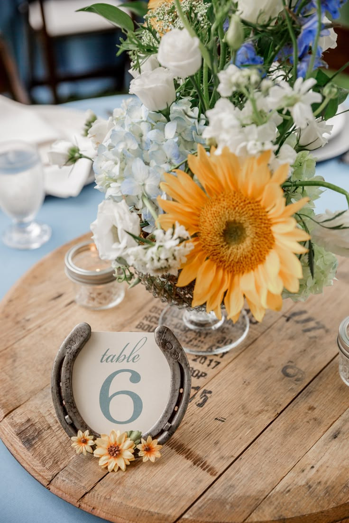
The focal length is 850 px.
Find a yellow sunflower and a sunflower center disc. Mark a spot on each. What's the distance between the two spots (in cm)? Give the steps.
Yellow sunflower: at (235, 231), depth ≈ 68.8 cm
Sunflower center disc: at (235, 232), depth ≈ 68.8 cm
Difference across the image ≈ 0.1 cm
Depth difference = 68.8 − 68.8 = 0.0 cm
Distance = √(difference across the image² + depth difference²) = √(0.1² + 0.0²) = 0.1 cm
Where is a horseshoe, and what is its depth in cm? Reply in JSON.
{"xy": [173, 397], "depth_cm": 75.5}
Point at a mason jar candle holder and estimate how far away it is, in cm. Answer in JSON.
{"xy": [92, 278], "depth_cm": 89.2}
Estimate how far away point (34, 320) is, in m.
0.918
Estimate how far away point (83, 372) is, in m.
0.770
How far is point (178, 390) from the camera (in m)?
0.756
